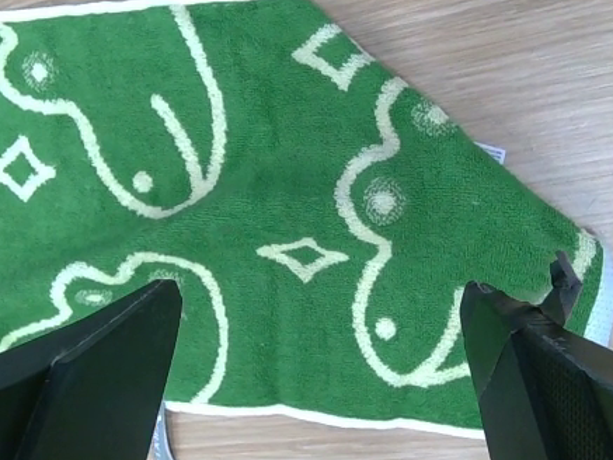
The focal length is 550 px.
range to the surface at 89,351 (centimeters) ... 9.6
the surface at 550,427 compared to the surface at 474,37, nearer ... surface at 550,427
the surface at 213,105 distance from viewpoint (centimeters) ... 28.0
